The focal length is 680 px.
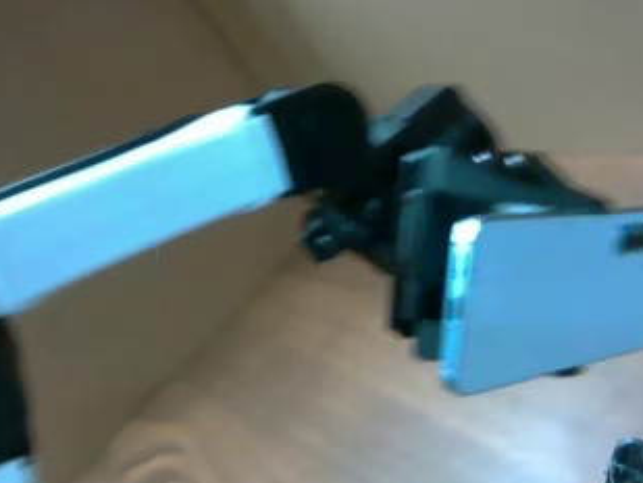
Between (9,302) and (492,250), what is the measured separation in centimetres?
23.8

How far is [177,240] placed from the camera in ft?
3.291

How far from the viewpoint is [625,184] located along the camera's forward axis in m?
0.745

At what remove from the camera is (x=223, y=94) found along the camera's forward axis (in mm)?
1073

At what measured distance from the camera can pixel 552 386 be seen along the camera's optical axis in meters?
0.599

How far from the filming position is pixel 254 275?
3.551ft

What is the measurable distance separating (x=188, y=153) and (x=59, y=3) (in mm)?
689

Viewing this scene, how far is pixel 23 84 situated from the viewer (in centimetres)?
90.9

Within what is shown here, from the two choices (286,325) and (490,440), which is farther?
(286,325)

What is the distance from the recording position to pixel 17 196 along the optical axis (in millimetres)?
343

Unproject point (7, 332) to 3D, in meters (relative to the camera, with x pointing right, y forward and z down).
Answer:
(-0.165, 0.346, 0.048)

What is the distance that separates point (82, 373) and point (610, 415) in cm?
70.3

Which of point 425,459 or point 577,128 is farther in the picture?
point 577,128

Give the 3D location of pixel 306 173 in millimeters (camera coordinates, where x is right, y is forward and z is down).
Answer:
(-9, 396, -40)

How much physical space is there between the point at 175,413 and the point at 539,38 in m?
0.667

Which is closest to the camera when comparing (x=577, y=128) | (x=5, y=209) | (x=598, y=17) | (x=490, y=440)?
(x=5, y=209)

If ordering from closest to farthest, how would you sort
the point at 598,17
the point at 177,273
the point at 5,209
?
the point at 5,209
the point at 598,17
the point at 177,273

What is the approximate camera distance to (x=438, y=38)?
85.9 cm

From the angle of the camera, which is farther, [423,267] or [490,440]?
[490,440]

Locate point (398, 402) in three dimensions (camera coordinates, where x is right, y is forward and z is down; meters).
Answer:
(0.077, 0.695, 0.163)

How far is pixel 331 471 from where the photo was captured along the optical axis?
2.218 feet

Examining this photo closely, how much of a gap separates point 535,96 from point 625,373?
0.378 m

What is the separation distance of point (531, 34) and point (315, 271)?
17.61 inches
